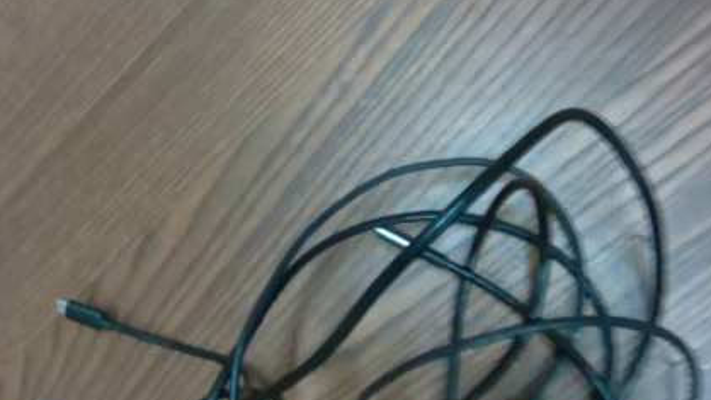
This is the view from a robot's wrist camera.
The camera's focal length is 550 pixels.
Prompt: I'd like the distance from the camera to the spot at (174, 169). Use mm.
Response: 328 mm

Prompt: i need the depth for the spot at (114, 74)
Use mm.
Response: 351 mm

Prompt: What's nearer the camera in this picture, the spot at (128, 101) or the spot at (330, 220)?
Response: the spot at (330, 220)

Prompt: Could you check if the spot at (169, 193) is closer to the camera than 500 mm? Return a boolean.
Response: true

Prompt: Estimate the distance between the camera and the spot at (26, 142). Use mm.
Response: 363 mm

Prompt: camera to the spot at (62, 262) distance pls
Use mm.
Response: 340 mm

